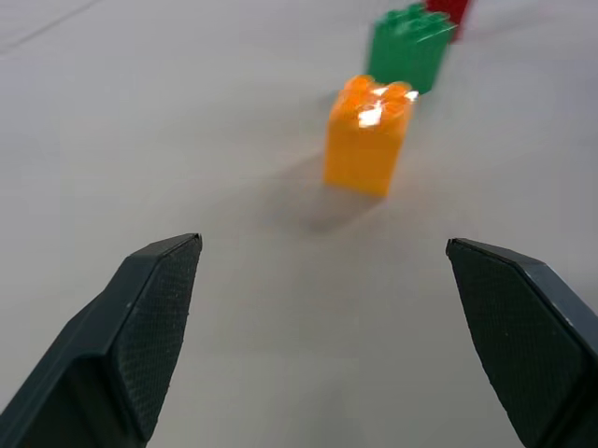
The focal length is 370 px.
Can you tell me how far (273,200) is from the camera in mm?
172

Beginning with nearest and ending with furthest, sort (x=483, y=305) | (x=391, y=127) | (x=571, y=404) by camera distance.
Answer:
(x=571, y=404) → (x=483, y=305) → (x=391, y=127)

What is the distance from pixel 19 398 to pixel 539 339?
0.085 meters

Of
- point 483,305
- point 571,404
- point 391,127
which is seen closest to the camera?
point 571,404

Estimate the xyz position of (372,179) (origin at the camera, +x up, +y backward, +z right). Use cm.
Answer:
(2.1, -17.1, 3.4)

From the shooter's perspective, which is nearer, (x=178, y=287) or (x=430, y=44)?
(x=178, y=287)

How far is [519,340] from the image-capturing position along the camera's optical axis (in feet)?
0.233

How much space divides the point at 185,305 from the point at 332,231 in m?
0.084

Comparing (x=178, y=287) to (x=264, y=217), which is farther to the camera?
(x=264, y=217)

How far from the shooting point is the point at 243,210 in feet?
0.549

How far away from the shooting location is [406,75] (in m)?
0.208

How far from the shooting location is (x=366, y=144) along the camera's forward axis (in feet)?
0.520

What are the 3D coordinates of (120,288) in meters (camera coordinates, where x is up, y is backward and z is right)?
(-0.012, -0.066, -0.032)

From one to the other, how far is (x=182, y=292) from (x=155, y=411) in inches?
0.99

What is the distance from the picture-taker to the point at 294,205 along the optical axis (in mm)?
170

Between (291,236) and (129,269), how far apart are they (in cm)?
9.1

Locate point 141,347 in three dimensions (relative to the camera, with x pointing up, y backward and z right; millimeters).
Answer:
(-22, -64, -28)

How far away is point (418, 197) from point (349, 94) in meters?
0.056

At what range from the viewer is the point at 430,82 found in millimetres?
216

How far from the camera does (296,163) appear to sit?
0.613ft

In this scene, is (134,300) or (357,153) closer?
(134,300)

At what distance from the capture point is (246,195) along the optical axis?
0.570 feet

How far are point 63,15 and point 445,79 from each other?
12.63 inches
